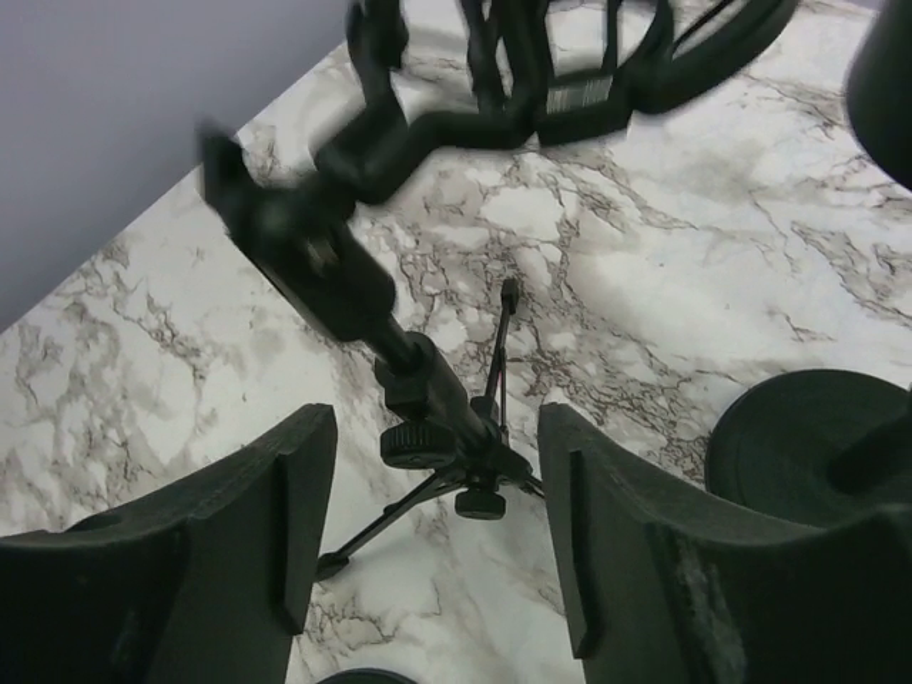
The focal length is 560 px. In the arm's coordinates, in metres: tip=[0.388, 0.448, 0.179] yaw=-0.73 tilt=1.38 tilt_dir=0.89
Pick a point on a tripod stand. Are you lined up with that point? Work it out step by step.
Tripod stand: at (413, 445)
Spot straight below the gripper: (457, 445)
Gap right in the picture ≈ -0.010 m
Gap up in the picture ≈ -0.002 m
Picture right, in the arm's axes = (cos(yaw), sin(yaw)) = (cos(-0.73), sin(-0.73)) = (0.745, -0.667)
Picture up, in the arm's axes = (-sin(yaw), cos(yaw)) = (0.667, 0.745)
Move = gap right * picture right + gap up * picture up = -0.010 * (0.745, -0.667) + (-0.002) * (0.667, 0.745) = (-0.009, 0.005) m
New position = tip + move = (0.388, 0.448) + (-0.009, 0.005) = (0.379, 0.453) m
Distance to move = sqrt((-0.009)^2 + 0.005^2) = 0.010 m
Lined up (within 0.02 m)? 0.010 < 0.02, so yes
